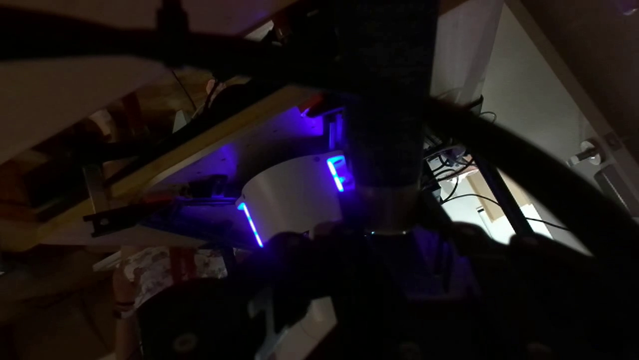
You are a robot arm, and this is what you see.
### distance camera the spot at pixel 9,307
Roughly 2275 mm.

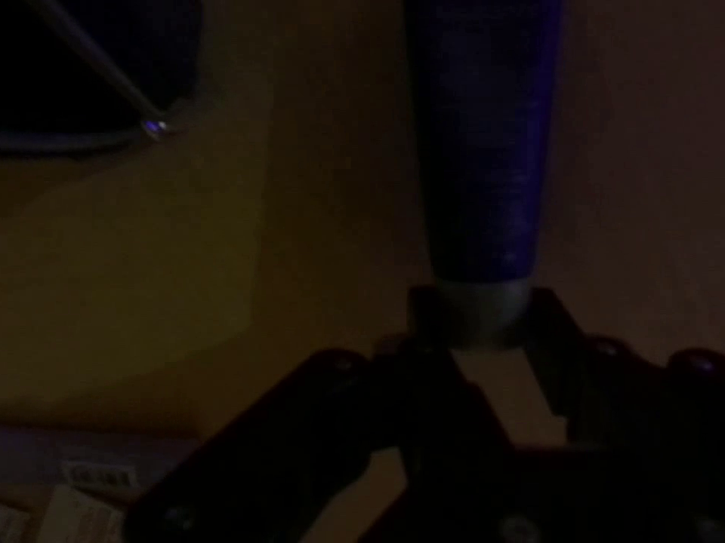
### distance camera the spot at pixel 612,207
Roughly 192 mm.

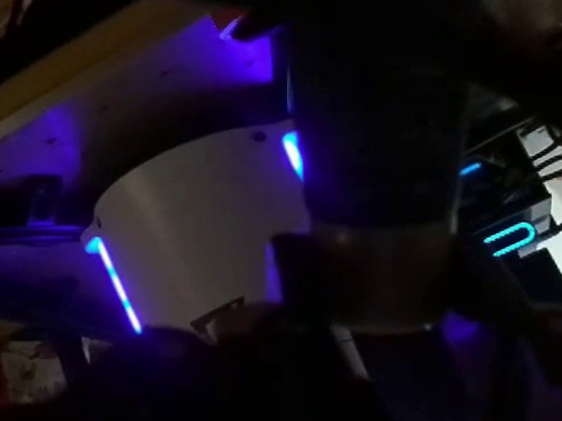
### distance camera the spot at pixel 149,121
Roughly 517 mm.

